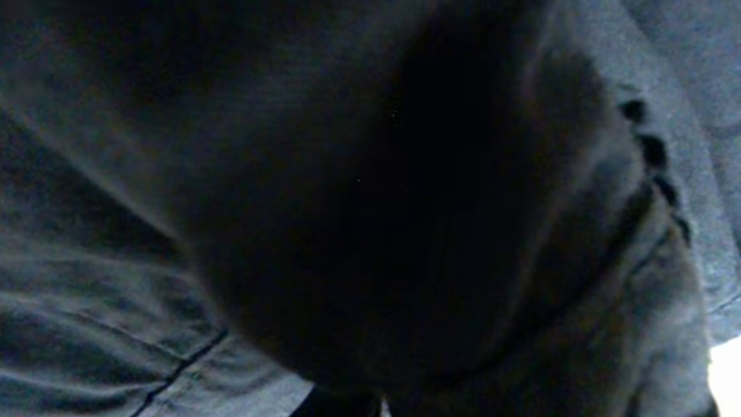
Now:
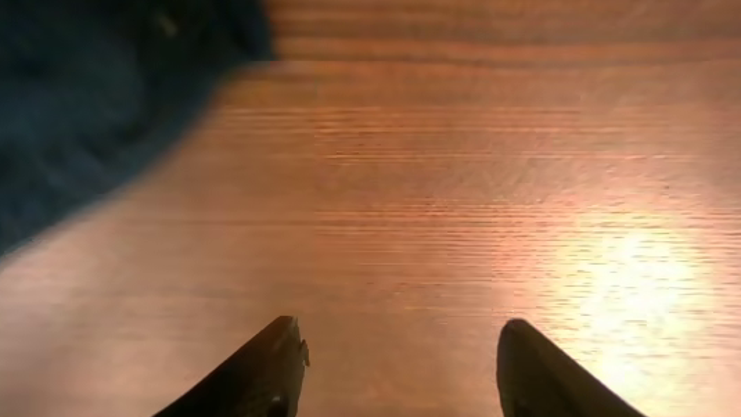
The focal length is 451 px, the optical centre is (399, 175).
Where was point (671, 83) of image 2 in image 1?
out of view
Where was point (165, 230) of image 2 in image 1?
out of view
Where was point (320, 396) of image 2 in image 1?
out of view
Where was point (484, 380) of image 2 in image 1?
out of view
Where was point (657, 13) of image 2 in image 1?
out of view
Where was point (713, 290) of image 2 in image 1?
out of view
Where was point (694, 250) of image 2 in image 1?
out of view
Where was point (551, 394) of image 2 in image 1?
on the gripper
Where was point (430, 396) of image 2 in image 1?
out of view
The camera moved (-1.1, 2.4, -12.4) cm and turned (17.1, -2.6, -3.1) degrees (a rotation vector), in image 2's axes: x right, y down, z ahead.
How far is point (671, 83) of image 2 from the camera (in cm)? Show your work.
Same point in image 1: out of view, so can't triangulate
Estimated depth: about 19.0 cm
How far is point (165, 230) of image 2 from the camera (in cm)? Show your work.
Same point in image 1: out of view, so can't triangulate
Estimated depth: about 22.2 cm
